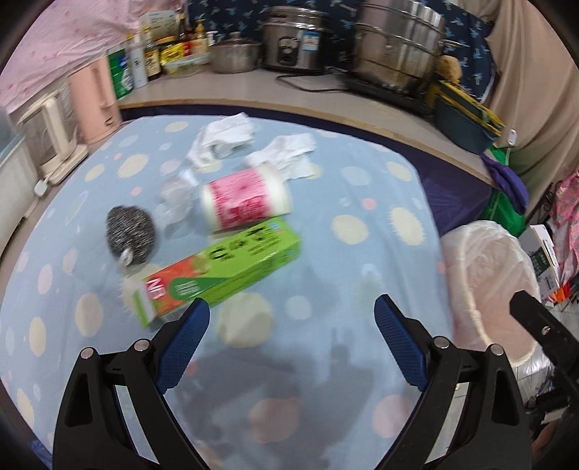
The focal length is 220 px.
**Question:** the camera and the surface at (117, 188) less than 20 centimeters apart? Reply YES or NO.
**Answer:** NO

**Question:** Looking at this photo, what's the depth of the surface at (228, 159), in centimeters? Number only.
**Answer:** 31.7

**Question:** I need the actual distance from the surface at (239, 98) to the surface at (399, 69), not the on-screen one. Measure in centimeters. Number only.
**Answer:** 44.4

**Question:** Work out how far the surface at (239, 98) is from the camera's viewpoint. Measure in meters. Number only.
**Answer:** 0.427

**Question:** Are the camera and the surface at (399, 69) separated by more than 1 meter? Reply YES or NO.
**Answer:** NO

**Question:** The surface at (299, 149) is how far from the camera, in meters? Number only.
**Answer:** 0.306

